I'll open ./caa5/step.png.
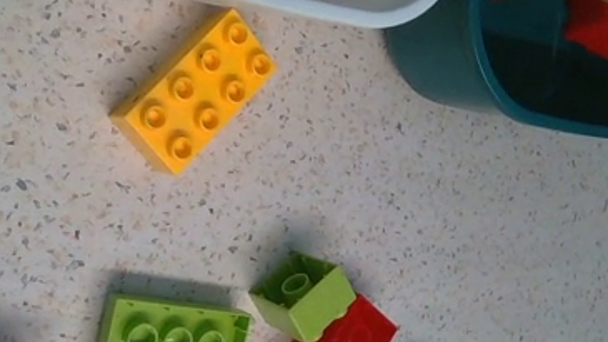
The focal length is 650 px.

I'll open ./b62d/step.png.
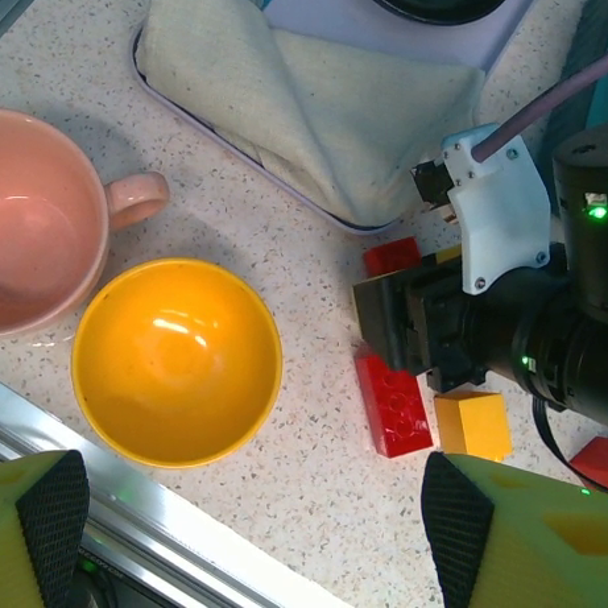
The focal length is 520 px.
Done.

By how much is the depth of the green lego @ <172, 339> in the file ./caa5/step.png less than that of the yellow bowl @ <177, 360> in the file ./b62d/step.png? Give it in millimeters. 44
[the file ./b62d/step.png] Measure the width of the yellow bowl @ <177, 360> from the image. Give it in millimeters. 110
